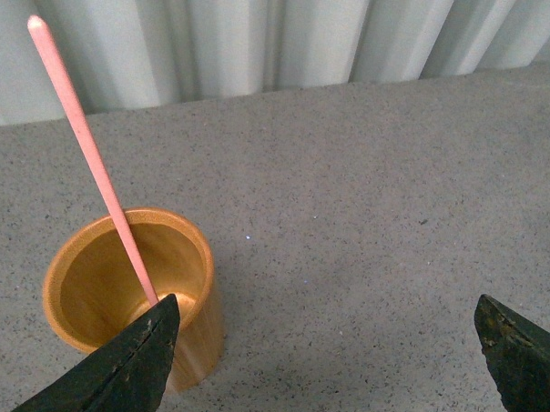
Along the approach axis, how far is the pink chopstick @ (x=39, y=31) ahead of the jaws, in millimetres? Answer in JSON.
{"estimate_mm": 92}
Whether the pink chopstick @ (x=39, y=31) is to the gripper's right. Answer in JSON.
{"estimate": false}
